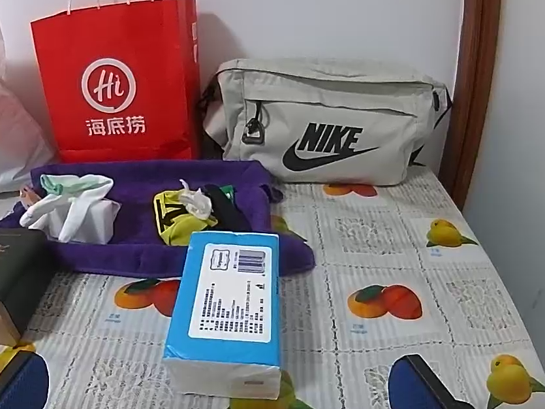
Which would you need a smaller bag to carry, the grey Nike bag seen at 314,121 or the blue tissue pack?
Answer: the blue tissue pack
If only a small patch of counter is free, is the grey Nike bag seen at 314,121 the worse one to put there rather than the blue tissue pack?
Answer: yes
